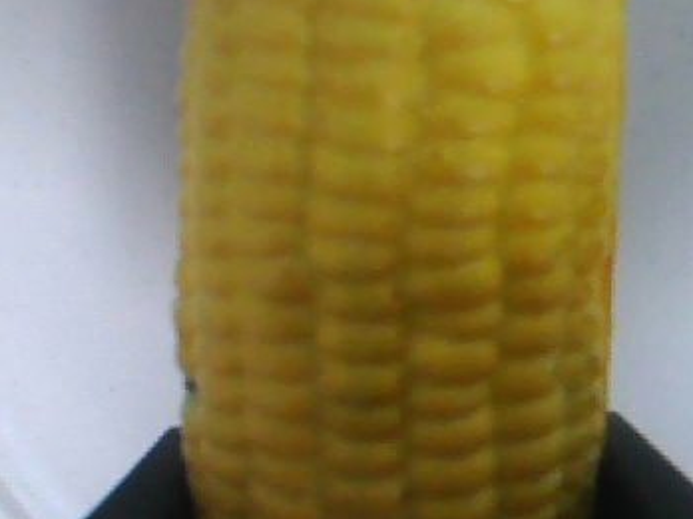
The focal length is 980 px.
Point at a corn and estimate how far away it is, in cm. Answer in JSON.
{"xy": [405, 52], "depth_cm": 8.5}
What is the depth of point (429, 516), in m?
0.093
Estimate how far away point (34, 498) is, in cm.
17.1
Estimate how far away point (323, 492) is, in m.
0.093
